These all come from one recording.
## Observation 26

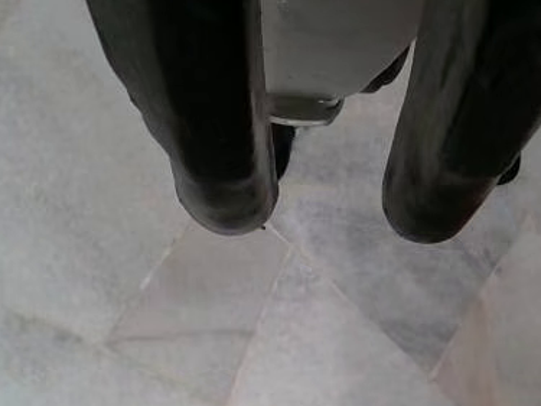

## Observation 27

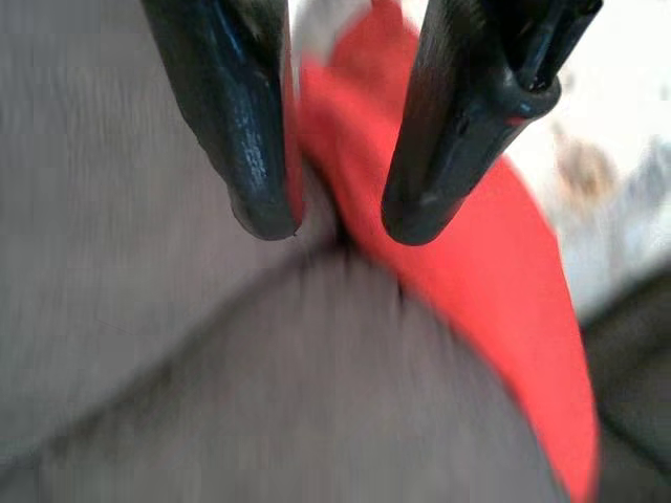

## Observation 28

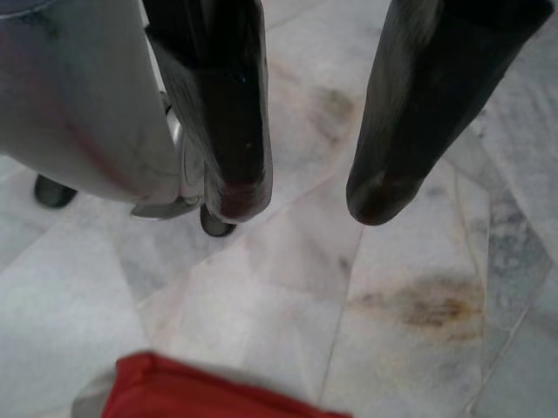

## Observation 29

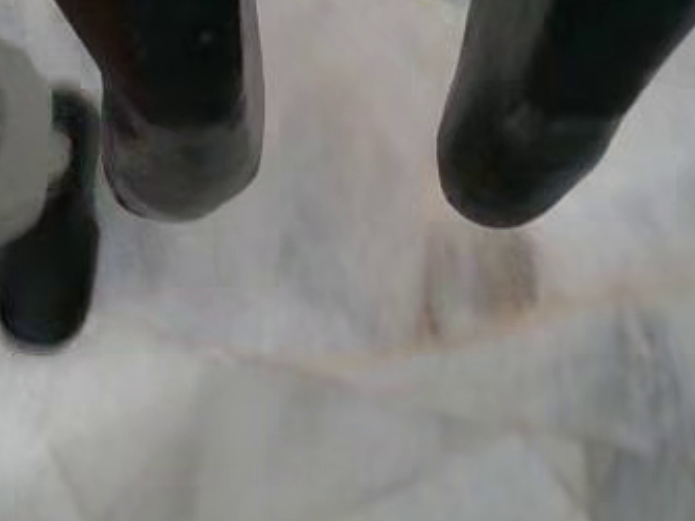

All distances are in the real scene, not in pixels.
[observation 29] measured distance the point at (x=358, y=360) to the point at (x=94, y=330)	0.193 m.
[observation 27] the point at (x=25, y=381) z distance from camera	0.246 m.
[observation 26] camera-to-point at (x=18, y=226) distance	0.590 m.
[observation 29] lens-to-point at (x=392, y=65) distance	0.627 m.
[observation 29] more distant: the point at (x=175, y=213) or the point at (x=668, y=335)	The point at (x=668, y=335).
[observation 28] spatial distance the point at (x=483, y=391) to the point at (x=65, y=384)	0.706 m.
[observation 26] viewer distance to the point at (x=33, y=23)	0.594 m.
